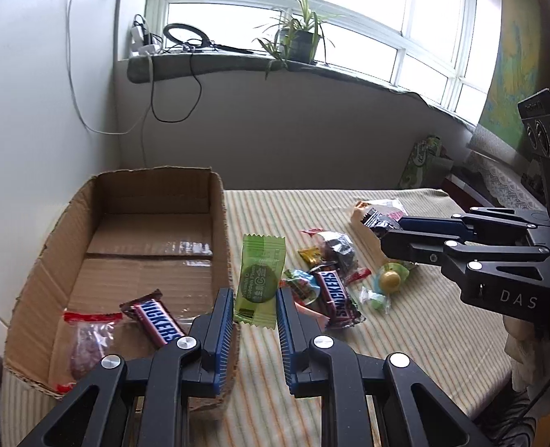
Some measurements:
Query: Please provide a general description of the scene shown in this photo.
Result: An open cardboard box containing a few packaged items stands on a table with a striped covering, beside a pile of assorted packets and other small objects. Black gripper fingers extend from the bottom of the view, with a green packet visible between them, and another black mechanical device appears at the right. A potted plant sits on a ledge by the windows in the background.
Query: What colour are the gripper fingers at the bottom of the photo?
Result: Black
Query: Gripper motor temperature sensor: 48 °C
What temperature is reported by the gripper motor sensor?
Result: The gripper motor sensor reports a temperature of 48 °C.
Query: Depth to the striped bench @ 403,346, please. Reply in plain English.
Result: I'd say 214 mm.
